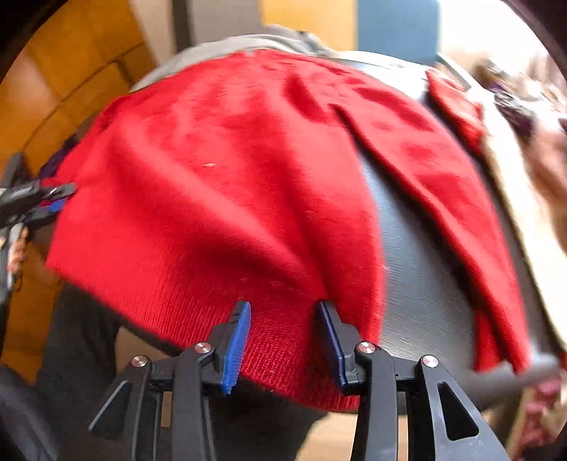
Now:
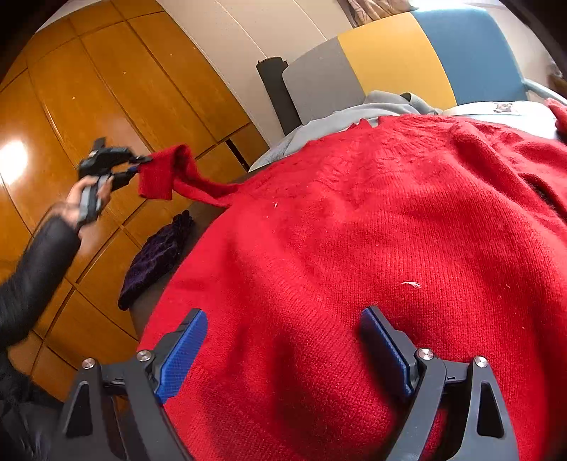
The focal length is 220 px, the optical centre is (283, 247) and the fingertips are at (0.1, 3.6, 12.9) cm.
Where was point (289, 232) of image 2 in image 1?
[150, 137]
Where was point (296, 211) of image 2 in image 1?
[157, 123]
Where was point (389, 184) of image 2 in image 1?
[221, 105]
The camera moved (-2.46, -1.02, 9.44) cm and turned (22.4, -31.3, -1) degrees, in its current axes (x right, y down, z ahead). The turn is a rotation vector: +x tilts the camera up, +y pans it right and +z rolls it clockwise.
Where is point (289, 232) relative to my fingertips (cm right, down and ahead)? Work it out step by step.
Match in image 1: (150, 137)
Lens distortion: too large to triangulate
Depth ≈ 21.8 cm
Right of the camera = (x - centre x) * depth / focal length = (289 - 283) * 21.8 / 220 = 0.6 cm
Down from the camera = (y - centre y) * depth / focal length = (232 - 247) * 21.8 / 220 = -1.5 cm
Offset = (right, down, depth) - fingertips = (0.6, -1.5, 21.8) - (0.1, 3.6, 12.9) = (0.5, -5.1, 8.9) cm
Would the fingertips close on that exact spot? no
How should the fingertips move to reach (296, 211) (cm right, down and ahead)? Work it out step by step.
Match in image 1: (157, 123)
Lens distortion: too large to triangulate
Depth ≈ 24.0 cm
Right of the camera = (x - centre x) * depth / focal length = (296 - 283) * 24.0 / 220 = 1.4 cm
Down from the camera = (y - centre y) * depth / focal length = (211 - 247) * 24.0 / 220 = -3.9 cm
Offset = (right, down, depth) - fingertips = (1.4, -3.9, 24.0) - (0.1, 3.6, 12.9) = (1.3, -7.5, 11.1) cm
Would the fingertips close on that exact spot? no
